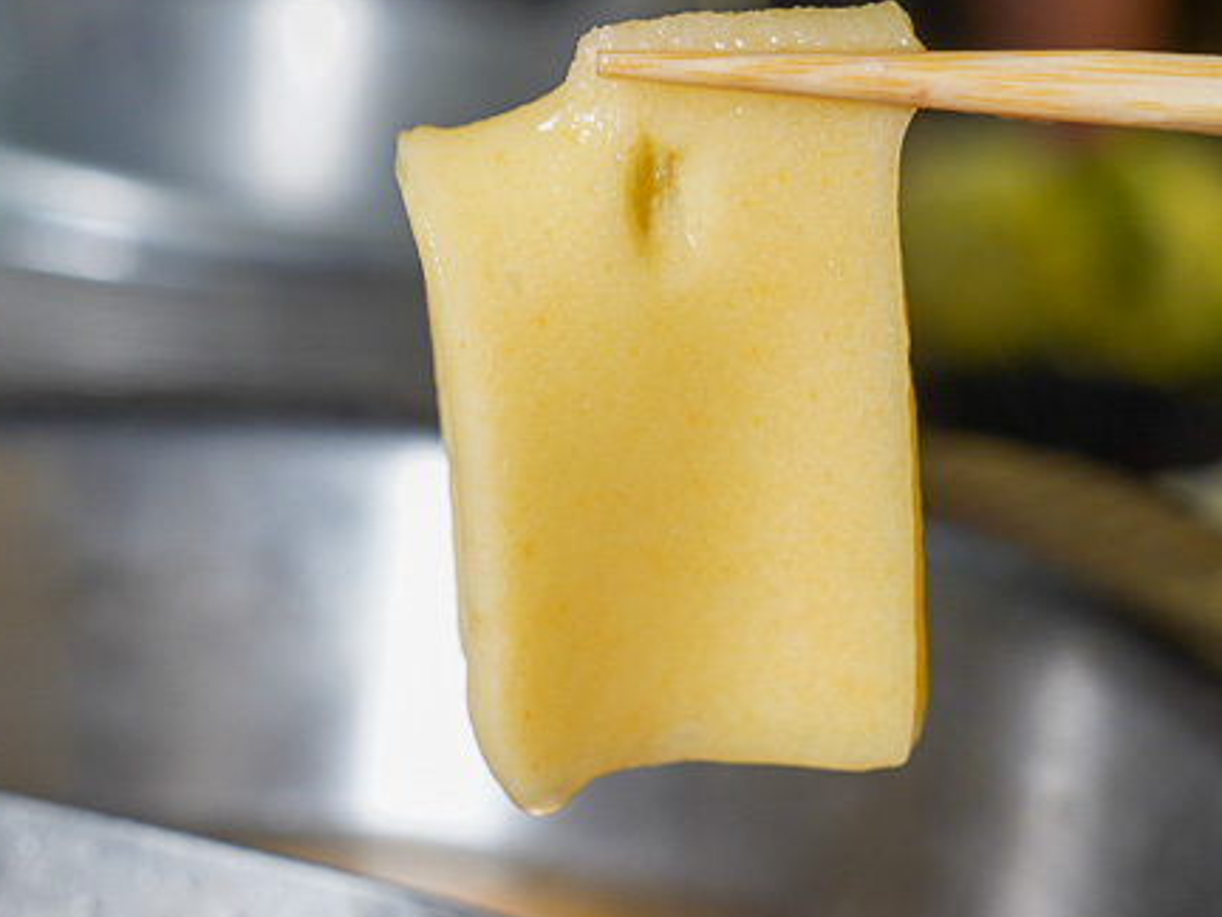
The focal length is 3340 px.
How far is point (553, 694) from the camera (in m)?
0.34
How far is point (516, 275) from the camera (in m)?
0.33
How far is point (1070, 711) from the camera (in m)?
0.39
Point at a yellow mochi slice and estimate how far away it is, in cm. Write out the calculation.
Pixel: (677, 417)
Opposite edges: (666, 21), (688, 757)
Size in the image = sqrt((688 - 666)**2 + (757 - 21)**2) = 736 px
Real size ~ 7.5 cm
Distance from the camera = focal length * real size / size in the image = 3340 * 7.5 / 736 = 34.0 cm
